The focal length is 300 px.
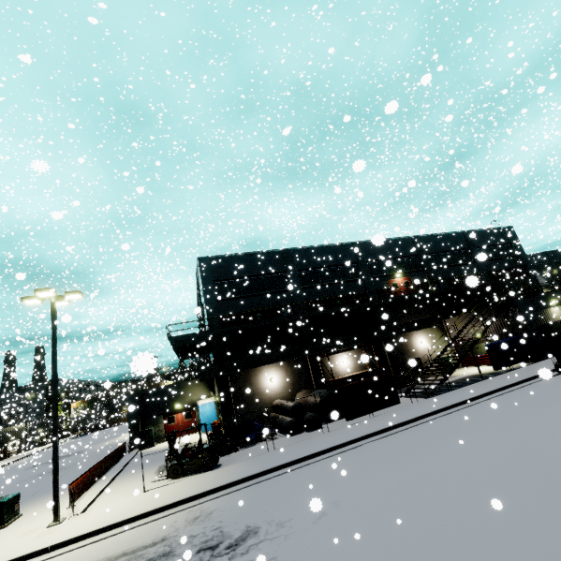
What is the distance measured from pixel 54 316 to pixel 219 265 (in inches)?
550

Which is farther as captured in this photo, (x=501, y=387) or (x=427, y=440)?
(x=501, y=387)

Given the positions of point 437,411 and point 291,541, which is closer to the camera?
point 291,541

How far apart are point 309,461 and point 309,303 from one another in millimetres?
14099

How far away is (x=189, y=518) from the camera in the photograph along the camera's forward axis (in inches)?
421

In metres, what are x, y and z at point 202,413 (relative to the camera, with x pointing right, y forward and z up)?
(-7.33, 28.67, -12.62)

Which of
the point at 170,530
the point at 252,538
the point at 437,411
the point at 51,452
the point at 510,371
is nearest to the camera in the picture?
the point at 252,538

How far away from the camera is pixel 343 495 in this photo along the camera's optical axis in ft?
31.2

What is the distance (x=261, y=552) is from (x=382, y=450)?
23.1 feet

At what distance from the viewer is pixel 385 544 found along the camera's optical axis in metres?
6.72

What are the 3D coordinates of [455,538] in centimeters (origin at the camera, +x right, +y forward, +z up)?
(375, 633, -552)

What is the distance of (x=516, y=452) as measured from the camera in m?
9.49

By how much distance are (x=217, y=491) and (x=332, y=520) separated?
603cm

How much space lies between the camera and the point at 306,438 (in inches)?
678

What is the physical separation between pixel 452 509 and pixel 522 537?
5.45 feet

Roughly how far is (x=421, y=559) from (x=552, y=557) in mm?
2234

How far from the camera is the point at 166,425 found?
2944 cm

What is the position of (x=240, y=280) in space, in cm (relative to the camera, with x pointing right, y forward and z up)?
(-367, 2769, -1)

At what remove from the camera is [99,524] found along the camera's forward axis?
37.2ft

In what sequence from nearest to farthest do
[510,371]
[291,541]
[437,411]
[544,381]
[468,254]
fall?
1. [291,541]
2. [437,411]
3. [544,381]
4. [510,371]
5. [468,254]

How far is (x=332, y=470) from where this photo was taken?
38.8 ft

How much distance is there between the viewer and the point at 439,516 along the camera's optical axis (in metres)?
7.23

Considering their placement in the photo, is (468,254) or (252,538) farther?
(468,254)
